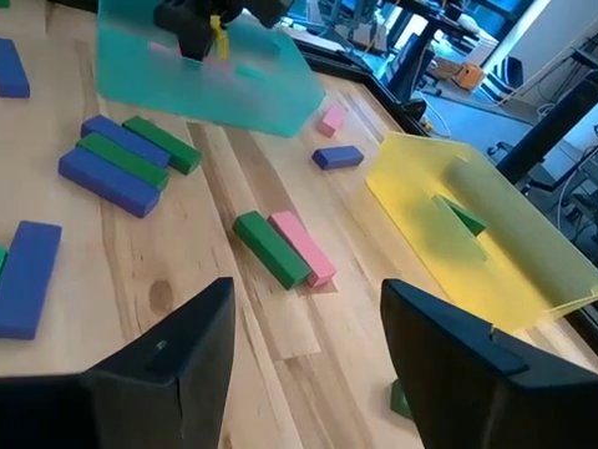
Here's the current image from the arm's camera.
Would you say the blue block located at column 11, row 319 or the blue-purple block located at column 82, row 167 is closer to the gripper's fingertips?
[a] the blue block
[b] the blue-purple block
a
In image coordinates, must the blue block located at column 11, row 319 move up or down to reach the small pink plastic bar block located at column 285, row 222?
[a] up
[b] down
a
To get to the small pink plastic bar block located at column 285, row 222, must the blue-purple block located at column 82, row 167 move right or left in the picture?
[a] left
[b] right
b
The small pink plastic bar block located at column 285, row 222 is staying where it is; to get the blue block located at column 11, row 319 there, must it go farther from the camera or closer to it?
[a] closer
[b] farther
b
